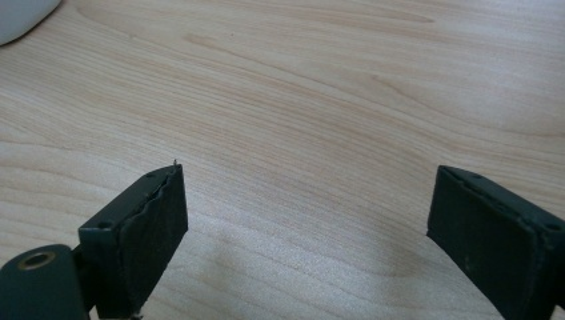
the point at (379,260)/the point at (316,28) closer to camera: point at (379,260)
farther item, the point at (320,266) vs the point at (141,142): point at (141,142)
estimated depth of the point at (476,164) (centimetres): 13.2
